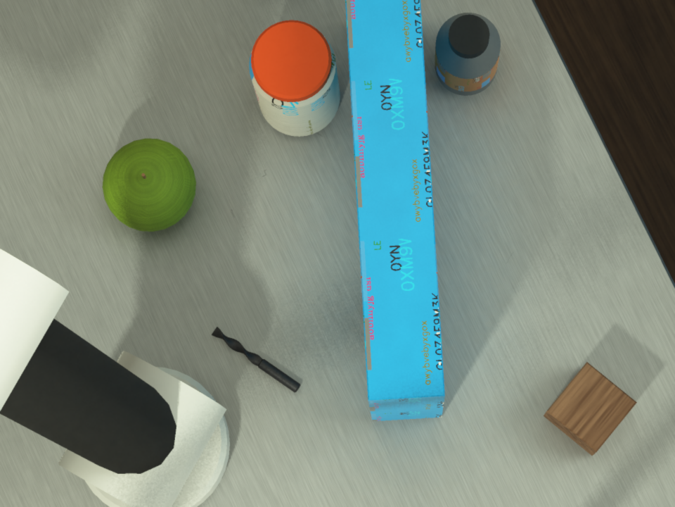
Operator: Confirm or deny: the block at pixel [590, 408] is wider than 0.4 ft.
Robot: no
